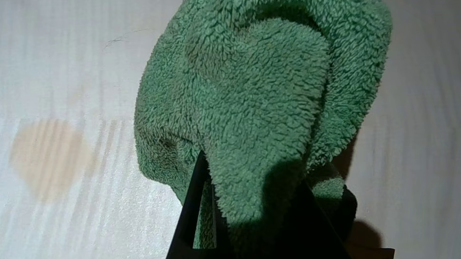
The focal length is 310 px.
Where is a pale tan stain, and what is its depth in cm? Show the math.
Position in the image: (49, 156)
Edge pixels: (21, 177), (81, 132)
Apparent span = sqrt((81 - 21)**2 + (177 - 132)**2) = 75 px
Real span ~ 6.0 cm
Depth = focal length * real span / apparent span = 310 * 6.0 / 75 = 24.8 cm
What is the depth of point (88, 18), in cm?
26.7
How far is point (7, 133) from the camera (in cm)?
25.5
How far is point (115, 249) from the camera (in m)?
0.226
